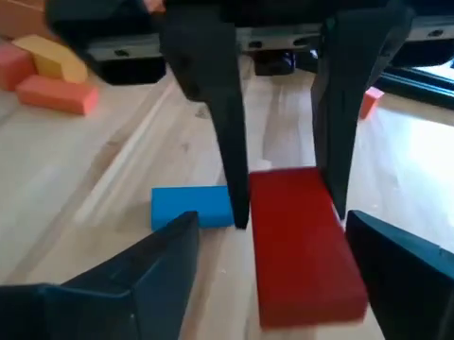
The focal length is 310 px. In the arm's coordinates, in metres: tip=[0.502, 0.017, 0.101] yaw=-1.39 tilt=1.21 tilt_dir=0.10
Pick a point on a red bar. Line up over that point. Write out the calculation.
Red bar: at (310, 284)
Spot straight below the gripper: (278, 223)
Gap right in the image ≈ 0.004 m
Gap up in the image ≈ -0.027 m
Image right, in the arm's axes = (cos(yaw), sin(yaw)) = (cos(-1.39), sin(-1.39)) = (0.180, -0.984)
Image up, in the arm's axes = (-sin(yaw), cos(yaw)) = (0.984, 0.180)
Move = gap right × image right + gap up × image up = 0.004 × (0.180, -0.984) + (-0.027) × (0.984, 0.180) = (-0.026, -0.009) m
Goal = tip + move = (0.502, 0.017) + (-0.026, -0.009) = (0.476, 0.008) m
Length of the move = √((-0.026)² + (-0.009)²) = 0.028 m
Lined up before the move (within 0.02 m)? 0.028 ≥ 0.02, so no
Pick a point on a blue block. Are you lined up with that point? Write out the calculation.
Blue block: at (205, 199)
Spot straight below the gripper: (278, 223)
Gap right in the image ≈ -0.025 m
Gap up in the image ≈ 0.087 m
Image right, in the arm's axes = (cos(yaw), sin(yaw)) = (cos(-1.39), sin(-1.39)) = (0.180, -0.984)
Image up, in the arm's axes = (-sin(yaw), cos(yaw)) = (0.984, 0.180)
Move = gap right × image right + gap up × image up = -0.025 × (0.180, -0.984) + 0.087 × (0.984, 0.180) = (0.081, 0.040) m
Goal = tip + move = (0.502, 0.017) + (0.081, 0.040) = (0.583, 0.057) m
Length of the move = √(0.081² + 0.040²) = 0.090 m
Lined up (within 0.02 m)? 0.090 ≥ 0.02, so no
